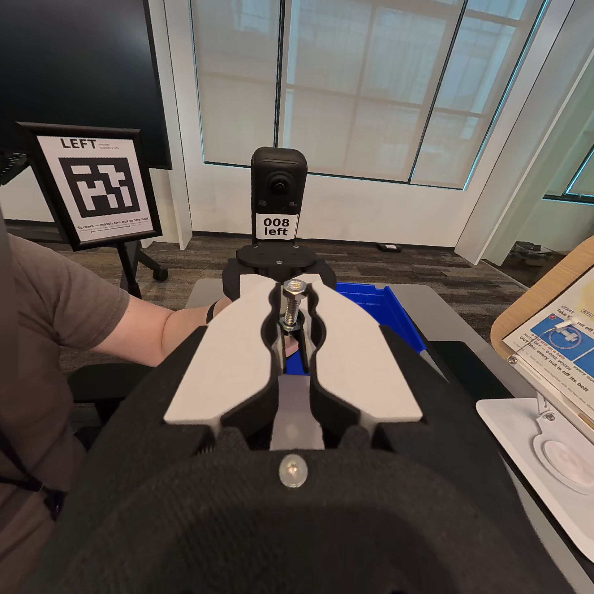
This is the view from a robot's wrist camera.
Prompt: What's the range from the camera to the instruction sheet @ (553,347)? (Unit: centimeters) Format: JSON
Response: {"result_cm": 35.4}

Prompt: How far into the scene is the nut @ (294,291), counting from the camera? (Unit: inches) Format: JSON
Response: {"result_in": 5.5}

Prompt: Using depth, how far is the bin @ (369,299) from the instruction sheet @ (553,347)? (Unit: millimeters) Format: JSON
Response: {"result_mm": 331}

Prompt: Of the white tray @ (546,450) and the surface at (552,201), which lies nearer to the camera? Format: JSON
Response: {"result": "white tray @ (546,450)"}

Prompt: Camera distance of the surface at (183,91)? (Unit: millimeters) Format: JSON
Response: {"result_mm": 2155}

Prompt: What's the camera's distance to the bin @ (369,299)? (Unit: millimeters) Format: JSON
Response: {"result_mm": 622}

